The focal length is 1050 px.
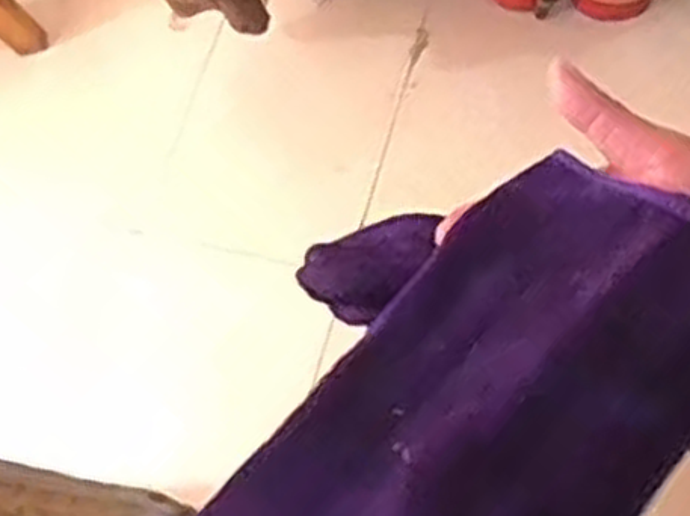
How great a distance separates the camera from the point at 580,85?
44.5 cm

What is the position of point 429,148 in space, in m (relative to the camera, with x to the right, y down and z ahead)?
(0.113, -0.145, 1.383)

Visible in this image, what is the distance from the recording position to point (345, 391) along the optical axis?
0.407 metres

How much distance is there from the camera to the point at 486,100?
136.9 cm

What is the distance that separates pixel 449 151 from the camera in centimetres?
138.3

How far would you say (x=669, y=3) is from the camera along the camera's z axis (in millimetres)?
1478

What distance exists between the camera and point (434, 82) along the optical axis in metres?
1.370

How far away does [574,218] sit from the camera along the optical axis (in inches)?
16.75

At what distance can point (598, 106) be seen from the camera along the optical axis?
44.2 cm

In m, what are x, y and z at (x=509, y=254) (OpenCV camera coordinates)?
(0.067, -0.002, 0.421)

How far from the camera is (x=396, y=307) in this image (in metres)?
0.418
